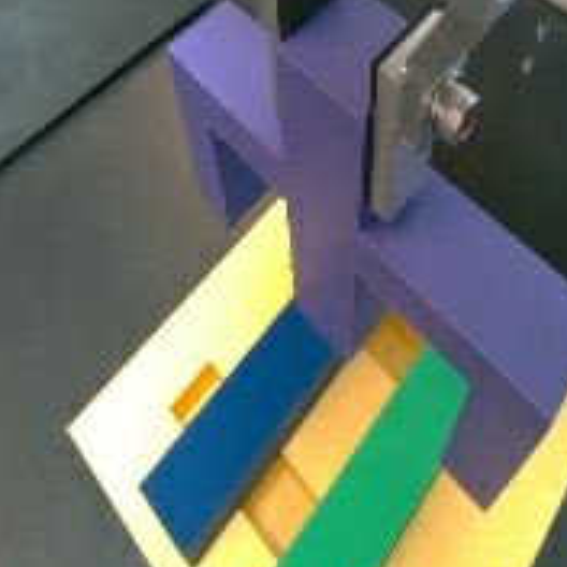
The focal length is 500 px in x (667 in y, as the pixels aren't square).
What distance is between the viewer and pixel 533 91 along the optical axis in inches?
12.53

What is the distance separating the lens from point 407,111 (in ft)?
0.369

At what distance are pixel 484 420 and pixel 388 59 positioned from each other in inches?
3.41

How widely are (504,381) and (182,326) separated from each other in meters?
0.234

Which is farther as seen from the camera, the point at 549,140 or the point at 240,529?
the point at 549,140

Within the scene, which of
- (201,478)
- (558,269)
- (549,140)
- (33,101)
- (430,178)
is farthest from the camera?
(33,101)

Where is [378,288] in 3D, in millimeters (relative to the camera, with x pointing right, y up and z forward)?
(30, -1, 159)

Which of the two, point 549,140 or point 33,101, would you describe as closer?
point 549,140

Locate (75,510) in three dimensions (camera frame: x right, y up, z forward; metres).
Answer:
(-0.135, -0.111, 0.344)

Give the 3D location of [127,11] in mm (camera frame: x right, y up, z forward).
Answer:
(-153, 201, 494)

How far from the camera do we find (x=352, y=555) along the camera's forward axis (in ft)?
0.815

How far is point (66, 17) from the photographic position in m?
0.470

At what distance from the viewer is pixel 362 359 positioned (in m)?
0.314

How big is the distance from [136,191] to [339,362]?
231mm

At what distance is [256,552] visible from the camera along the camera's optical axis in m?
0.277

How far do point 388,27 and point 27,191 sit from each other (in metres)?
0.398

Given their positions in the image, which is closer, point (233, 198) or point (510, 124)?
point (233, 198)

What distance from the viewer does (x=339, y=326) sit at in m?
0.199

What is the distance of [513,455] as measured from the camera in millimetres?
146

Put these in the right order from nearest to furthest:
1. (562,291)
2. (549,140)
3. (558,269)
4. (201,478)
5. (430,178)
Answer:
(562,291)
(430,178)
(201,478)
(549,140)
(558,269)

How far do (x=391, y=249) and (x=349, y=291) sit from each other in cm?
3.1

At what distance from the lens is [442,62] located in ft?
0.354

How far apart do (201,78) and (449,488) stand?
0.214 meters
